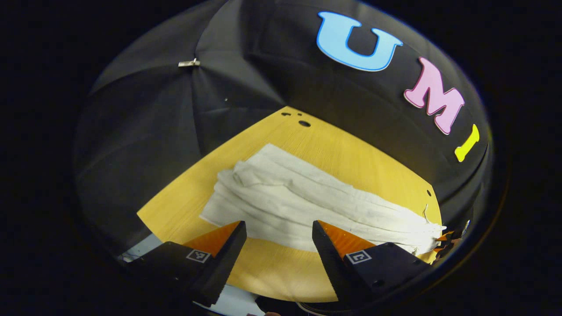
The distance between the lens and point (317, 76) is four hundred fifty-nine millimetres.
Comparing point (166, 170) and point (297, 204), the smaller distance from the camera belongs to point (297, 204).
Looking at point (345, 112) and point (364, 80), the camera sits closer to point (364, 80).
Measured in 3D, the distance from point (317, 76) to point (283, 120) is two hundred sixty millimetres.
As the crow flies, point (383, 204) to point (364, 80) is four hundred eighty-one millimetres.
